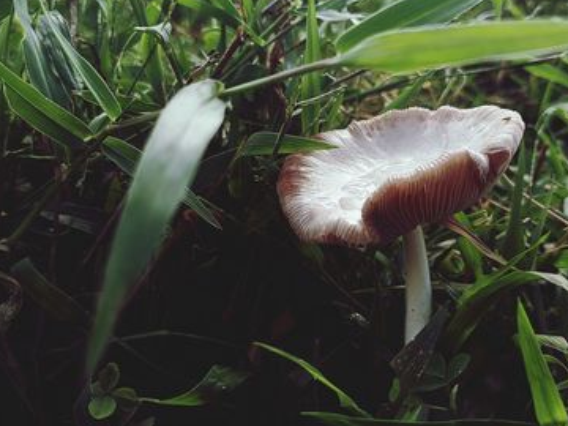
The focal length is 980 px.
(1) What's the depth to the point at (393, 191)?
Solution: 27.2 cm
(2) What's the z-distance of the broad green leaf seen at (480, 44) from the camera?
Solution: 21.6 cm
(3) What distance separates the point at (65, 310) from the mushroom stem seen at (417, 284)?
Solution: 10.8 cm
(4) How much distance separates the camera from the mushroom stem seen at (417, 284)?
Solution: 30.7 cm
(5) camera to the leaf stem seen at (280, 76) distance pls
Solution: 22.7 cm
